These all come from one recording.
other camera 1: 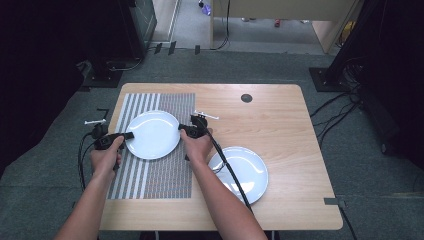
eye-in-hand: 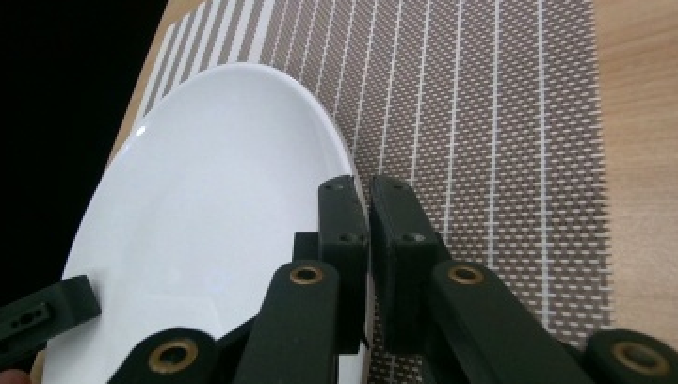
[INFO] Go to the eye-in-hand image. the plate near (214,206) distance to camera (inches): 7.5
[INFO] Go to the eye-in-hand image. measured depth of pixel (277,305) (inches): 2.4
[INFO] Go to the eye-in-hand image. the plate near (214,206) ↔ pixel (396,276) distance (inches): 5.4
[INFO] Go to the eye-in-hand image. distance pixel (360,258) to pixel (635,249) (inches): 2.4
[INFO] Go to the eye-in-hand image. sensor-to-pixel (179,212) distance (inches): 8.2
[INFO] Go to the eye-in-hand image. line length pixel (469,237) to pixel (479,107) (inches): 1.6
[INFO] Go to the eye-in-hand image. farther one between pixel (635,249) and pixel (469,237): pixel (469,237)
